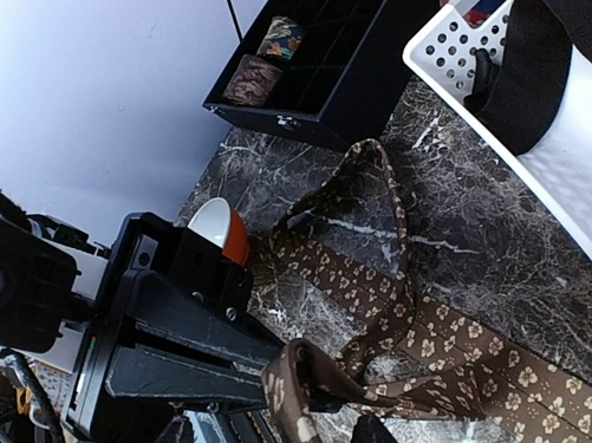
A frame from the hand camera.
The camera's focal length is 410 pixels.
Q: Depth of the spot at pixel (x=537, y=330) from the viewer?
(1) 6.2 centimeters
(2) 11.9 centimeters
(3) 22.6 centimeters
A: 3
Q: From this vantage point, how far off is the spot at pixel (x=526, y=412)?
(1) 9.5 centimeters
(2) 20.5 centimeters
A: 2
Q: Report the depth value at the spot at pixel (x=444, y=425).
(1) 11.7 centimeters
(2) 16.8 centimeters
(3) 24.3 centimeters
(4) 35.0 centimeters
A: 3
Q: Depth of the spot at pixel (x=501, y=72) from the viewer?
(1) 14.9 centimeters
(2) 53.0 centimeters
(3) 7.9 centimeters
(4) 28.1 centimeters
A: 4
Q: Estimate, in the real 3D scene, the distance from the spot at pixel (x=537, y=330) to the spot at pixel (x=495, y=57).
(1) 14.1 centimeters
(2) 23.2 centimeters
A: 2
Q: Say the depth of the spot at pixel (x=215, y=437).
(1) 25.8 centimeters
(2) 93.4 centimeters
(3) 39.6 centimeters
(4) 60.8 centimeters
A: 3
Q: What's the distance from my viewpoint to the spot at pixel (x=381, y=334)?
(1) 16.2 centimeters
(2) 29.0 centimeters
A: 2
